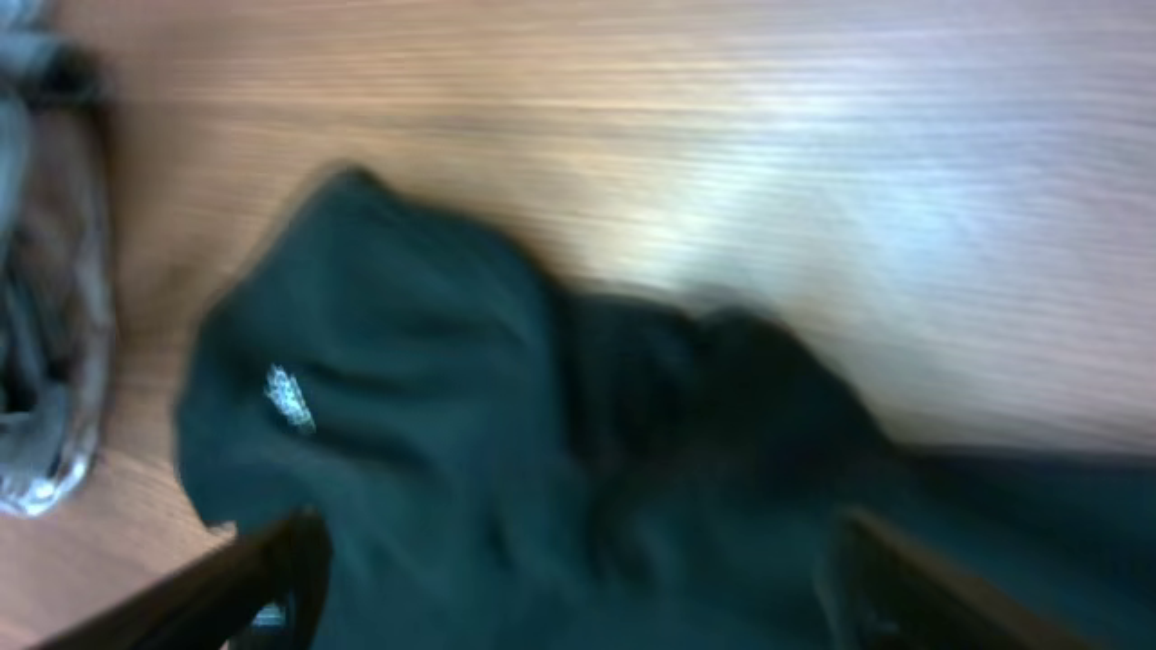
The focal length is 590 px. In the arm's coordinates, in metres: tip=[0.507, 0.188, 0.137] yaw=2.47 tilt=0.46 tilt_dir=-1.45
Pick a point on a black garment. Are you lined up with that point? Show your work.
Black garment: pixel (580, 461)
Going straight down, the gripper lands at: (694, 378)
Gap right in the image ~ -0.040 m
Gap up in the image ~ -0.033 m
Image right, in the arm's axes = (cos(yaw), sin(yaw)) = (cos(2.47), sin(2.47)) = (-0.783, 0.622)
Image up, in the arm's axes = (-sin(yaw), cos(yaw)) = (-0.622, -0.783)
Move = gap right * image right + gap up * image up = -0.040 * (-0.783, 0.622) + (-0.033) * (-0.622, -0.783) = (0.052, 0.001) m
New position = tip + move = (0.507, 0.188) + (0.052, 0.001) = (0.559, 0.189) m
Distance to move = sqrt(0.052**2 + 0.001**2) = 0.052 m
Lined up (within 0.02 m)? 0.052 >= 0.02, so no
